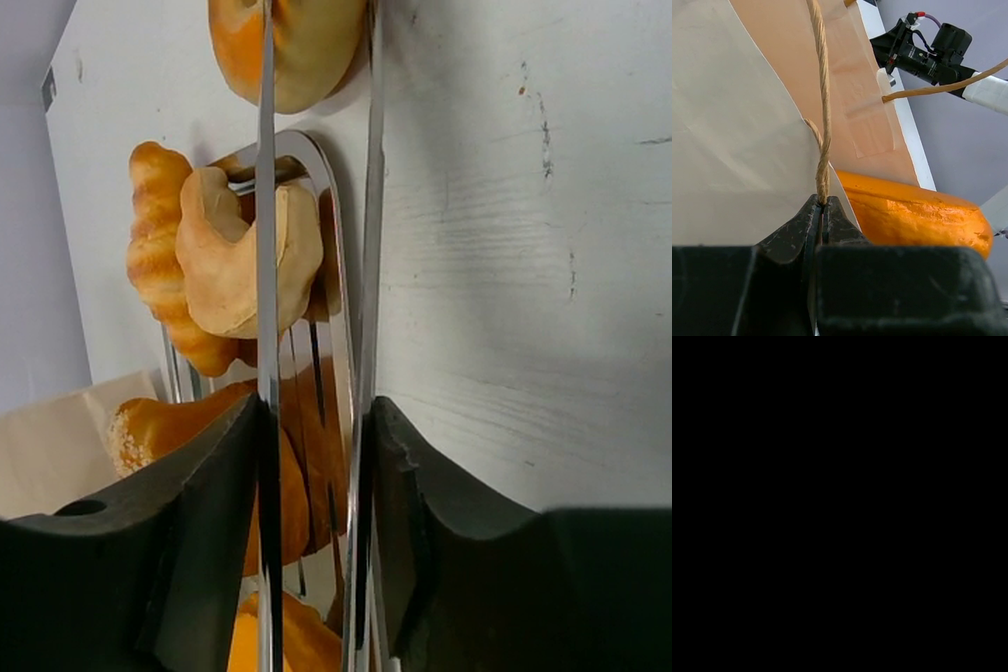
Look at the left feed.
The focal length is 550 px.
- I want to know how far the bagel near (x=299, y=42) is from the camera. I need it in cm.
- 18.4 cm
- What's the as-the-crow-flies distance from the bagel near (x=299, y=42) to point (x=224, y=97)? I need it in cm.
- 13.7 cm
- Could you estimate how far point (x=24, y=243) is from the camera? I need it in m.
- 0.832 m
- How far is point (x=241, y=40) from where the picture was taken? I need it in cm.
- 20.3 cm
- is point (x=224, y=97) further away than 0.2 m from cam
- yes
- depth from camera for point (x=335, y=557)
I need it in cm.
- 28.6 cm
